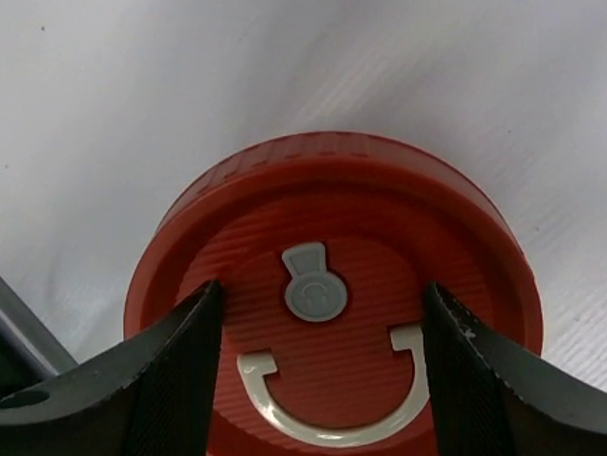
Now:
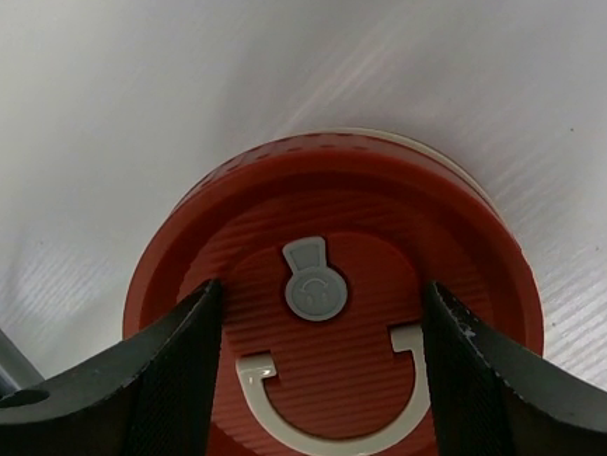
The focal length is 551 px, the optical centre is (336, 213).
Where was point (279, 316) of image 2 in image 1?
moved
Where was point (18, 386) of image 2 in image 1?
[56, 373]
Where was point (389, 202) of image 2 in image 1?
moved
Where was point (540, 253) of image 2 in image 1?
hidden
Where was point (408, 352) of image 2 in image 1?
moved
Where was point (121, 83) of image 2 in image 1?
[142, 110]
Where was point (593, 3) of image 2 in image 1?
[516, 27]
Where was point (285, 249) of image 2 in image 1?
moved
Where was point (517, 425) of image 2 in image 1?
on the gripper
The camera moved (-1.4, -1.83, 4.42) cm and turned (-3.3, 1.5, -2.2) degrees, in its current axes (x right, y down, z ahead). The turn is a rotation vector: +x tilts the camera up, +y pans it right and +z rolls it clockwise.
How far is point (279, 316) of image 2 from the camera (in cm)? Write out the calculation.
Match in image 1: it moved, so can't triangulate
Depth by eye ~ 14.9 cm
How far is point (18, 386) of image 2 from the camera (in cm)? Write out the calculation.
Match in image 1: (56, 373)
Lens distortion: small
With the camera's turn undone = (56, 373) rotated by (3.3, -1.5, 2.2) degrees = (36, 330)
Shift in y = 330 - 386 = -56 px
Pixels from centre = 330 - 213 = 117 px
Depth = (focal length * move down - pixels from centre * move ahead) / shift = (551 * (-1.83) - 117 * 4.42) / (-56) = (-1008.33 - 517.14) / (-56) = -1525.47 / (-56) = 27.2 cm
